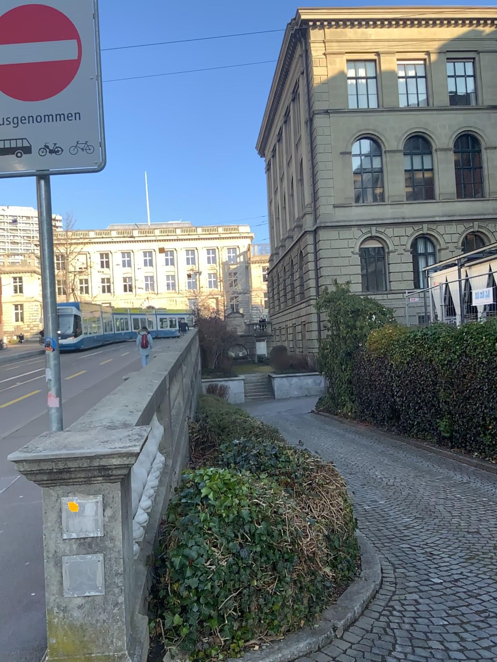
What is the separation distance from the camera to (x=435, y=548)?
484 cm

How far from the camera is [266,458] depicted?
4617 mm

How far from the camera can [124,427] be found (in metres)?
2.66

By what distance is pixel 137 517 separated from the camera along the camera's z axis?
2562 millimetres

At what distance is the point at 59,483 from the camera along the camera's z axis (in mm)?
2312

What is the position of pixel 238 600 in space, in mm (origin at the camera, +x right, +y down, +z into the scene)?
(-48, 1439, 2875)

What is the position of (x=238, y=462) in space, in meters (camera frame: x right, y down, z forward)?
(-0.08, 1.17, 4.63)

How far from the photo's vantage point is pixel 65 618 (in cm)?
232

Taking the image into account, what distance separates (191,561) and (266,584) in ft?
1.55

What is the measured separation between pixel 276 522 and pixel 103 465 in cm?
125

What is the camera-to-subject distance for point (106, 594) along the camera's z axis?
7.60 feet

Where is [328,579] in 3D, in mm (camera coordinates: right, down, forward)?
(531, 1669, 3605)

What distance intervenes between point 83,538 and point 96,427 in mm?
537

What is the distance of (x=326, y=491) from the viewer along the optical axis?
432cm

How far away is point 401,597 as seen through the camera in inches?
152
